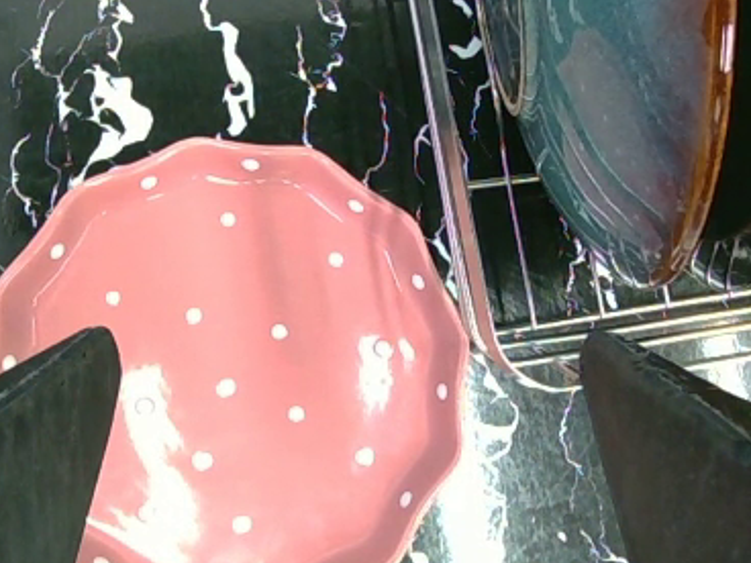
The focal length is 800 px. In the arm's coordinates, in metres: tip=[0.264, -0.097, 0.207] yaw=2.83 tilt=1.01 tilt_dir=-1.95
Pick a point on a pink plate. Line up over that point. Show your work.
Pink plate: pixel (270, 298)
Going straight down, the gripper lands at: (315, 354)
Gap right in the image ~ -0.020 m
Gap up in the image ~ 0.023 m
Image right, in the arm's axes = (cos(yaw), sin(yaw)) = (cos(2.83), sin(2.83)) = (-0.952, 0.307)
Image up, in the arm's axes = (-sin(yaw), cos(yaw)) = (-0.307, -0.952)
Move = gap right * image right + gap up * image up = -0.020 * (-0.952, 0.307) + 0.023 * (-0.307, -0.952) = (0.012, -0.028) m
New position = tip + move = (0.264, -0.097) + (0.012, -0.028) = (0.276, -0.125) m
Length of the move = sqrt(0.012**2 + (-0.028)**2) = 0.030 m
Lined up before moving (within 0.02 m)? 0.030 >= 0.02, so no
